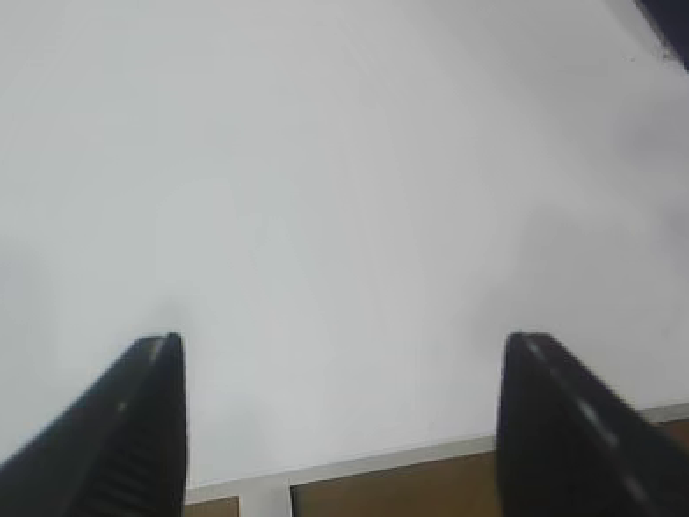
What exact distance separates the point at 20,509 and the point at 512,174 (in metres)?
0.351

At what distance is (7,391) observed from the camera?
1.207ft

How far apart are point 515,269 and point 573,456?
294 mm

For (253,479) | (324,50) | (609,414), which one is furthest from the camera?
(324,50)

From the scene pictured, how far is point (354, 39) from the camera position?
1.516 feet

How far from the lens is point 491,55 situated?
0.449 metres

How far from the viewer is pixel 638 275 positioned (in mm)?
375

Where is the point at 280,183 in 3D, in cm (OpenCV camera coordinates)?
(-3.1, -3.6, 41.5)

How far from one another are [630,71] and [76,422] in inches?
15.66

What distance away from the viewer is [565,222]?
0.391 meters

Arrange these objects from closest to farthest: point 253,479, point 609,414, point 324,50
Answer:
point 609,414
point 253,479
point 324,50

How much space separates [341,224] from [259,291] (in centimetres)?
5.0

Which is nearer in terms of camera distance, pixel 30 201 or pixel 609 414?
pixel 609 414

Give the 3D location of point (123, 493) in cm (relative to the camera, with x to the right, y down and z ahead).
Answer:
(-2.3, 2.4, 9.4)

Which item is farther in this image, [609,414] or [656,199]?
[656,199]

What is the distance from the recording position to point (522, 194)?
0.401m

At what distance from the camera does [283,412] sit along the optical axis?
0.355 m

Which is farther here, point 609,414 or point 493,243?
point 493,243

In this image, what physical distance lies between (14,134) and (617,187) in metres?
0.301

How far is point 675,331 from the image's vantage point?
1.181 ft

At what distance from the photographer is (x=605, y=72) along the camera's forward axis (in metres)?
0.435

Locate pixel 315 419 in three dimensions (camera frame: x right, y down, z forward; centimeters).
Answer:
(-1.2, 6.3, 35.3)

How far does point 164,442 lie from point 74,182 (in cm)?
34.0
